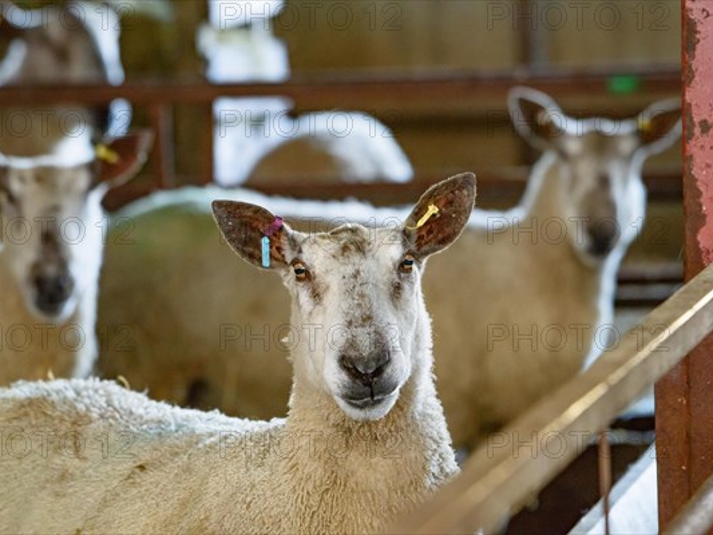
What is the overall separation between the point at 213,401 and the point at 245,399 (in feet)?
0.47

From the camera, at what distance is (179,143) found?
34.8 ft

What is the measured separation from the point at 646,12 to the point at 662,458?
26.8 ft

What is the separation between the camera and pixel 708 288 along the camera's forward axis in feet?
7.55

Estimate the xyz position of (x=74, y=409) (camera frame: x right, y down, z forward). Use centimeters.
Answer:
(-77, 39, 345)

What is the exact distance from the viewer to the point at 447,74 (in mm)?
6854

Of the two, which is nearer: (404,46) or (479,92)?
(479,92)

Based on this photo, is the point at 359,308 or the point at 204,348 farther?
the point at 204,348

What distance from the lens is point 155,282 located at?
574cm

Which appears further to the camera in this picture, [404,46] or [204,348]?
[404,46]

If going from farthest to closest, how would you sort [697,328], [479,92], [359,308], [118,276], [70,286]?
[479,92]
[118,276]
[70,286]
[359,308]
[697,328]

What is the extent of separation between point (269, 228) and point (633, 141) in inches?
124

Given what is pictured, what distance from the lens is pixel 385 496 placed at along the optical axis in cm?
280

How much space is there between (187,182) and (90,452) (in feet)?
13.5

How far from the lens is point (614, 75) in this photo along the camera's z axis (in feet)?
22.3

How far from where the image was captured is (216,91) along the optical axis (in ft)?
22.3

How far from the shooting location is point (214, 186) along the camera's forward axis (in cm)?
645

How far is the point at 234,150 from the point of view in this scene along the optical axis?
1018cm

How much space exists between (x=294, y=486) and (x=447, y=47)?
8416 millimetres

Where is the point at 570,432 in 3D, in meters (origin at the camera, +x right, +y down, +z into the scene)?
(0.29, 0.22, 1.73)

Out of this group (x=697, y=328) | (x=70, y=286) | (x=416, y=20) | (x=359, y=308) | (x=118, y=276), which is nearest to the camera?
(x=697, y=328)

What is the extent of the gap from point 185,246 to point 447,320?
1.25m

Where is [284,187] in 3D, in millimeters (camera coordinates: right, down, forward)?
(-388, -427, 6807)
